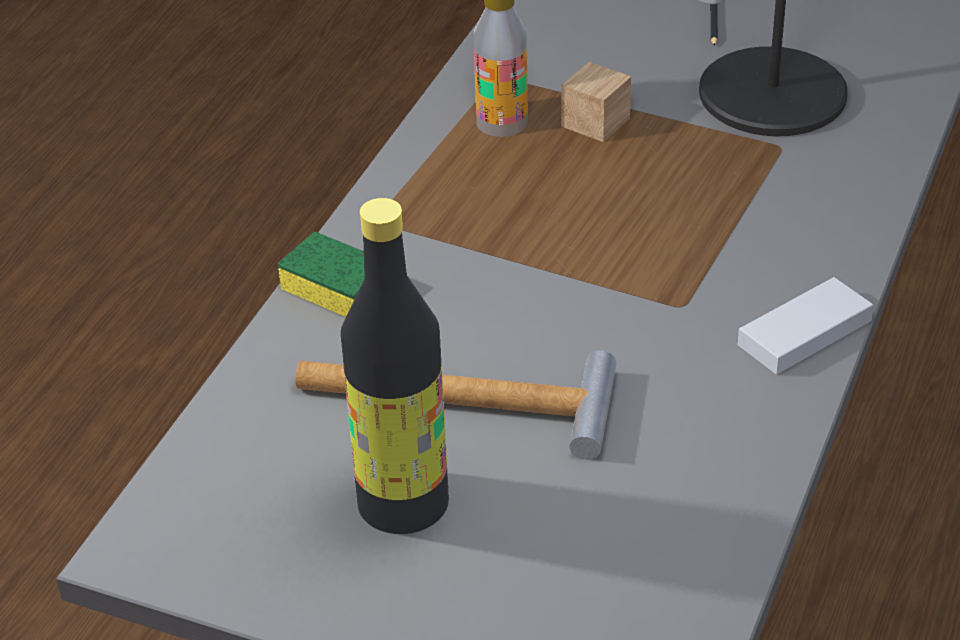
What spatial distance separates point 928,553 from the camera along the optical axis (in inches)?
100.98

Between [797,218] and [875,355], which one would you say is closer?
[797,218]

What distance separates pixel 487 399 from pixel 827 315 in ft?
1.052

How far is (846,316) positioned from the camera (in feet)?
5.577

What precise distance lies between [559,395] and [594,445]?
6.2 centimetres

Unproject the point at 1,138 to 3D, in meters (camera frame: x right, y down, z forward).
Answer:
(-0.851, -0.323, 3.373)

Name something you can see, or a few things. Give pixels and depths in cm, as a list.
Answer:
- block (595, 101): 192.4 cm
- hammer (512, 396): 163.2 cm

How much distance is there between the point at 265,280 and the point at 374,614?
161.9 cm

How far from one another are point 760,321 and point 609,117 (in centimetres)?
34.1

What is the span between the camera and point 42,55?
140.86 inches

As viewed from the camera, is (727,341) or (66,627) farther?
(66,627)

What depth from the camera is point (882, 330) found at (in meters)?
2.915

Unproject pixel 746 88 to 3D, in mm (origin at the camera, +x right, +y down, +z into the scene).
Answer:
(280, -243, 1993)

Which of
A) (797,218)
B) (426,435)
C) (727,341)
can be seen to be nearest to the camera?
(426,435)

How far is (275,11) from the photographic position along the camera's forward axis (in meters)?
3.675

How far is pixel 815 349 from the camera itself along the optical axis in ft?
5.549

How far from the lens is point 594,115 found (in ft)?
6.352

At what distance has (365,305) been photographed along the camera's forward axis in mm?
1414
